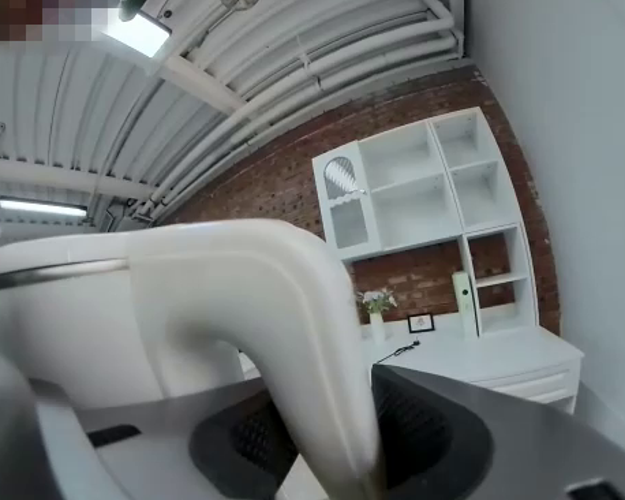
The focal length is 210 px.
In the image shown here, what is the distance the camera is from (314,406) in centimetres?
5.4

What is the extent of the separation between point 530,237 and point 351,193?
117.5 centimetres

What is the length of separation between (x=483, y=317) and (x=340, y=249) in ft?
3.210

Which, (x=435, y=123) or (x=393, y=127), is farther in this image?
(x=393, y=127)

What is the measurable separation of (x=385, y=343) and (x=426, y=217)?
0.814 metres

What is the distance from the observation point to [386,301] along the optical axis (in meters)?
1.099

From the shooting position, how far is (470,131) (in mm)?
1001

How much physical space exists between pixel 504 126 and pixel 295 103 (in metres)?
1.565

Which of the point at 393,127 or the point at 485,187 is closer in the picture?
the point at 485,187

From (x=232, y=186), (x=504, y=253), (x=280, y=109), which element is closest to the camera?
(x=504, y=253)

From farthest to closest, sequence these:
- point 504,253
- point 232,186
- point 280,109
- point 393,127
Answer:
1. point 232,186
2. point 280,109
3. point 393,127
4. point 504,253

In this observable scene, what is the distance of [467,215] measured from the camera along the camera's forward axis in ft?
3.469

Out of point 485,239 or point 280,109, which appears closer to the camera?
point 485,239

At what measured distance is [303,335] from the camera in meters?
0.055

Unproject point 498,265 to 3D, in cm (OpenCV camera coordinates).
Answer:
(113.9, 7.5, 97.4)

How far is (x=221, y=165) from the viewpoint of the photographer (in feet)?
7.283

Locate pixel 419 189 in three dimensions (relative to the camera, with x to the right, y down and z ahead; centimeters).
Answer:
(62.7, -37.5, 111.8)

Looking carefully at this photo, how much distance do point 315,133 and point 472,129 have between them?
125.1 cm

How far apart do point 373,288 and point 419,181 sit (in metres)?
0.774

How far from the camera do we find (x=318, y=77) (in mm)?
1426

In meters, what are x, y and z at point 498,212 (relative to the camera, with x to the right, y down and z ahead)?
(1.068, -0.246, 0.921)

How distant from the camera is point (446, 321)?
41.48 inches

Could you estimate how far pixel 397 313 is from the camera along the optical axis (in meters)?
1.291
